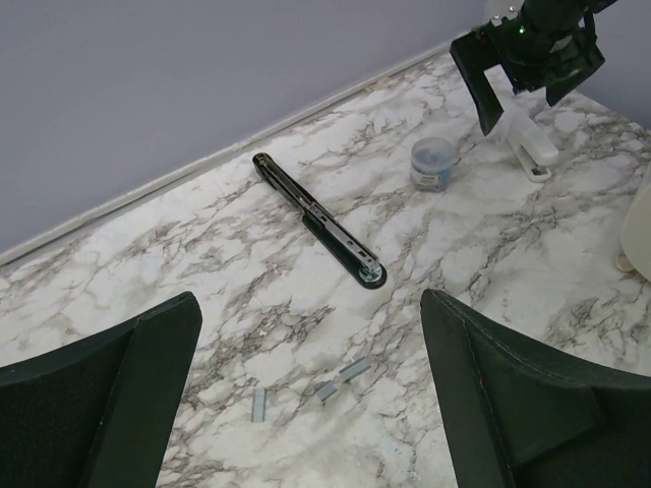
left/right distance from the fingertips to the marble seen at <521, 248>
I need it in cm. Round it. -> right 26
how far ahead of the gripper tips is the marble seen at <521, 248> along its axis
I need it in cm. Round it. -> 24
